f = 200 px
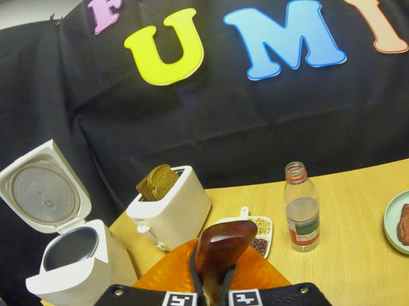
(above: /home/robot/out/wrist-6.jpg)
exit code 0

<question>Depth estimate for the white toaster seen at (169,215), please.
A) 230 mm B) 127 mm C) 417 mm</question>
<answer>C</answer>
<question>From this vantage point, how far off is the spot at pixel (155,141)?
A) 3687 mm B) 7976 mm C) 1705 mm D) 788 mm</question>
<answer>D</answer>
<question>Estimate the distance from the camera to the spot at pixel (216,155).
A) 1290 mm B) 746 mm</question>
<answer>B</answer>
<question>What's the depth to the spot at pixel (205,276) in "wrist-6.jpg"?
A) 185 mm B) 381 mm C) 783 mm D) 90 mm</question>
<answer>D</answer>
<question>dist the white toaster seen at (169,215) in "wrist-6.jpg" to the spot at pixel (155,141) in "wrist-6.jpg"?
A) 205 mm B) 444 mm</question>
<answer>B</answer>
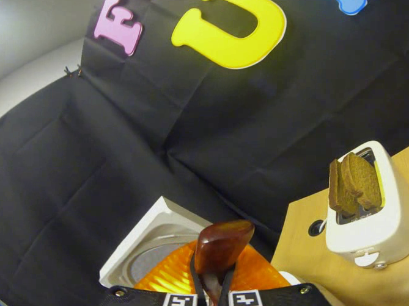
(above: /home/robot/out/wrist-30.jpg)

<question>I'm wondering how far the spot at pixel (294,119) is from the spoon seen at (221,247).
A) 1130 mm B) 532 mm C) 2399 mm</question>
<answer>B</answer>
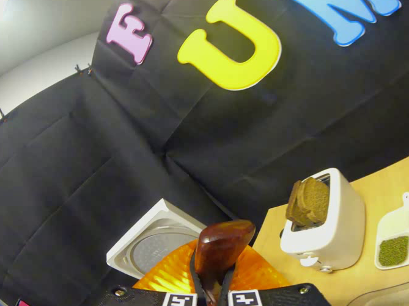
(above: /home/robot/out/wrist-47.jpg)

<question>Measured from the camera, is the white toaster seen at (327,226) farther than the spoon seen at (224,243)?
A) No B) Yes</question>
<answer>B</answer>
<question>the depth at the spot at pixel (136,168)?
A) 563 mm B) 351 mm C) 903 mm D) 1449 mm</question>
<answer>C</answer>
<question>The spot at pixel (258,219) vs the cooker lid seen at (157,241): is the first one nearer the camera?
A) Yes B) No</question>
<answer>B</answer>
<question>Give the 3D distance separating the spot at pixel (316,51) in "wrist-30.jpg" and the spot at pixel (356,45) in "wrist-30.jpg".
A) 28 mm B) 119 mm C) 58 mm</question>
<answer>B</answer>
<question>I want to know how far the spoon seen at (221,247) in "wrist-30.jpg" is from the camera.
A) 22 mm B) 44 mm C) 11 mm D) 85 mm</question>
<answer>D</answer>
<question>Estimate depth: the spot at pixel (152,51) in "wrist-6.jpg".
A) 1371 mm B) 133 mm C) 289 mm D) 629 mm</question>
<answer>D</answer>
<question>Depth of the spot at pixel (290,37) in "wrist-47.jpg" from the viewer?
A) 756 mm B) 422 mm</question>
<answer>B</answer>
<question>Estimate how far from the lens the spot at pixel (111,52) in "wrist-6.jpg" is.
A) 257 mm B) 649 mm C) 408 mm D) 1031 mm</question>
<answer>B</answer>
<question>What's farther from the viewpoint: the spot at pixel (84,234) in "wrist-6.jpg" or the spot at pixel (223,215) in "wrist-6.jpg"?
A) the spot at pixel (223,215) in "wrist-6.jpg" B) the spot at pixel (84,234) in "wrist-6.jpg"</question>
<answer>A</answer>
